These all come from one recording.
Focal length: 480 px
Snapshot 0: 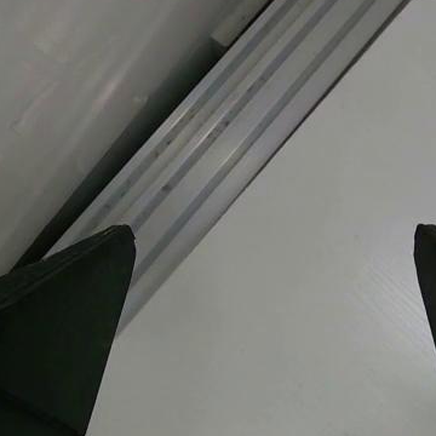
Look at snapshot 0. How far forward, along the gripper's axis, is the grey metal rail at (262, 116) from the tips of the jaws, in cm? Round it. Approximately 25 centimetres.
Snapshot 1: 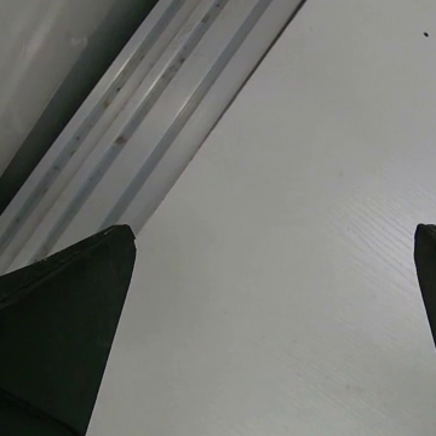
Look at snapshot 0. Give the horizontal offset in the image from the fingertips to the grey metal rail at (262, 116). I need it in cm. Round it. 2 centimetres to the left or so.
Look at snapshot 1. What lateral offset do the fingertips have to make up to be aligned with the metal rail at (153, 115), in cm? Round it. Estimate: 10 centimetres to the left.
